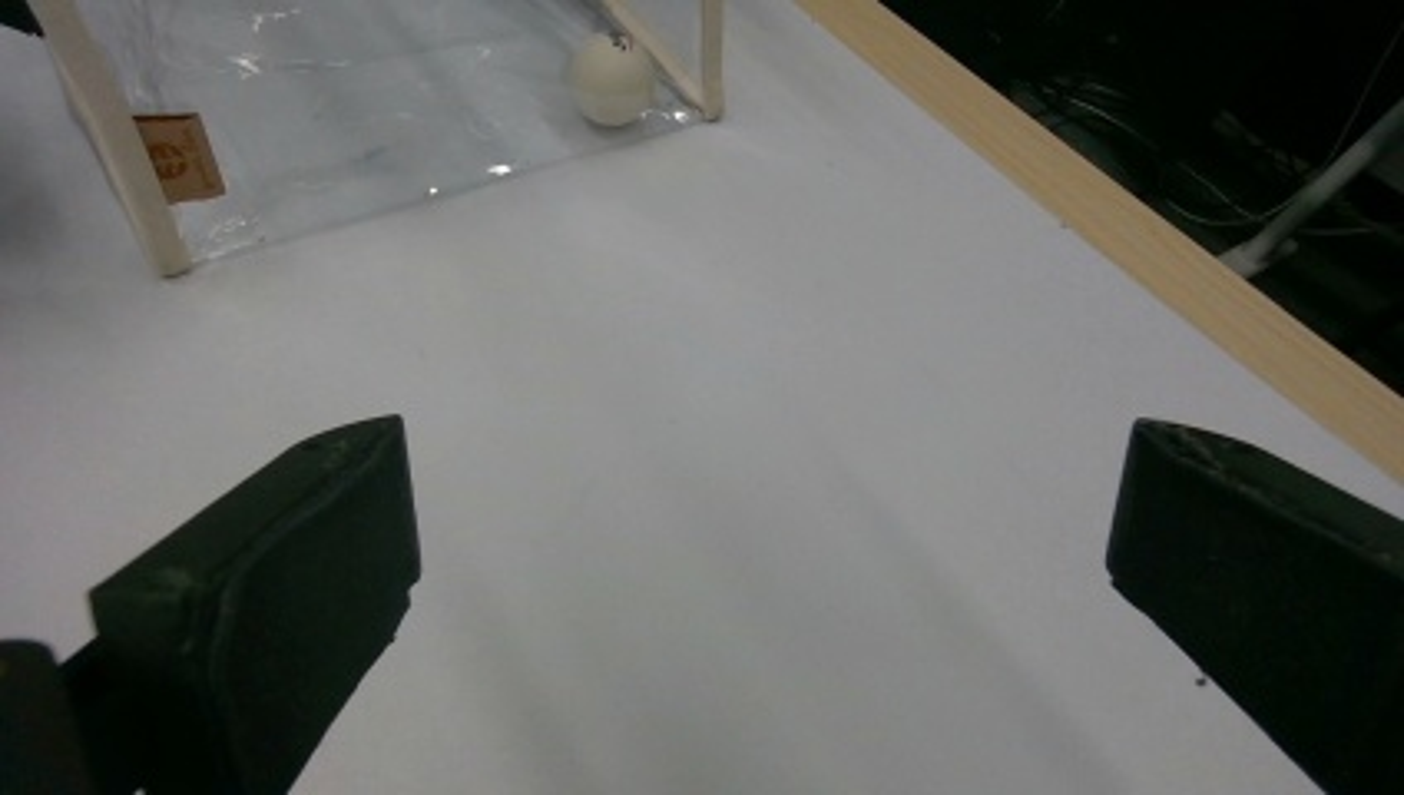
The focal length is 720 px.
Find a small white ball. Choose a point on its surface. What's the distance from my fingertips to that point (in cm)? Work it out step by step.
Where the fingertips would meet: pixel (757, 438), depth: about 11.2 cm
Small white ball: pixel (610, 64), depth: about 31.7 cm
Forward = object depth - fingertip depth = 31.7 - 11.2 = 20.5 cm
Right of the fingertips: about -4.9 cm
Down from the fingertips: about -15.3 cm
Distance = sqrt(forward^2 + right^2 + down^2) = sqrt(20.5^2 + (-4.9)^2 + (-15.3)^2) = 26.0 cm
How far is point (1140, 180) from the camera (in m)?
1.50
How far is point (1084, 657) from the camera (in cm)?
22.5
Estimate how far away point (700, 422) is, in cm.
25.3
